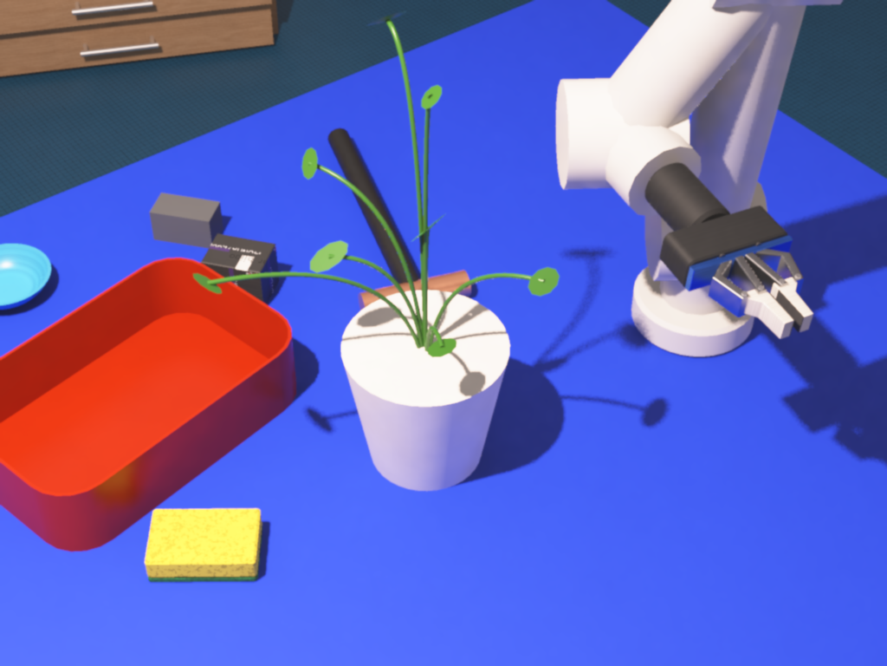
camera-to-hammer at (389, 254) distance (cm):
158
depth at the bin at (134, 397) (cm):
145
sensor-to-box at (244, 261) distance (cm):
152
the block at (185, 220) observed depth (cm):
160
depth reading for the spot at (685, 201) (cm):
122
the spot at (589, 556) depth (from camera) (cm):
132
